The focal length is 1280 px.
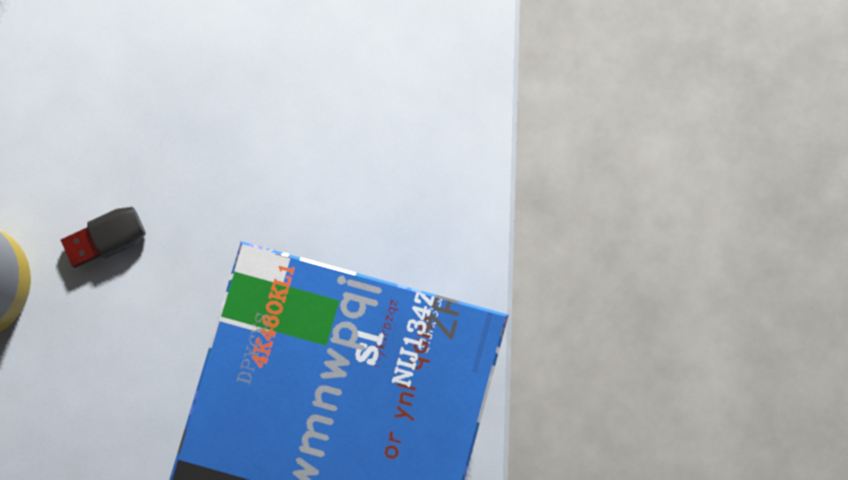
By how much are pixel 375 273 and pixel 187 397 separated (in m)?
0.087

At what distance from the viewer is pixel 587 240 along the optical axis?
115.6cm

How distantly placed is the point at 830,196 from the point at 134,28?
0.808 m

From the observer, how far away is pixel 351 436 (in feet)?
1.026

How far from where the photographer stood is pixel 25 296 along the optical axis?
499 millimetres

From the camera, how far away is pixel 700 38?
3.883 feet

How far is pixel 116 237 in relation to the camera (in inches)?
19.52

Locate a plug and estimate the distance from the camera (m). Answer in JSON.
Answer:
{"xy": [104, 236], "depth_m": 0.496}

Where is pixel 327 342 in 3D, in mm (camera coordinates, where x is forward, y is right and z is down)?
(316, -24, 25)

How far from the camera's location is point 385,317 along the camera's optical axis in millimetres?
317

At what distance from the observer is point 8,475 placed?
1.616 ft

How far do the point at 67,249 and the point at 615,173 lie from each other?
74.0 centimetres

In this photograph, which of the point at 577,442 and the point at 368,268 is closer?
the point at 368,268

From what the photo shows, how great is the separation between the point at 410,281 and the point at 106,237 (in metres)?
0.119

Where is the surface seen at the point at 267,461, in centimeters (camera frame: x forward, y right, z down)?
(31.2, -3.8, 5.4)

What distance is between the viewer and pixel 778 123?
3.844 ft

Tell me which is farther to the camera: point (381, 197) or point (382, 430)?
point (381, 197)

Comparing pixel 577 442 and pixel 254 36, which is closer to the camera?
pixel 254 36
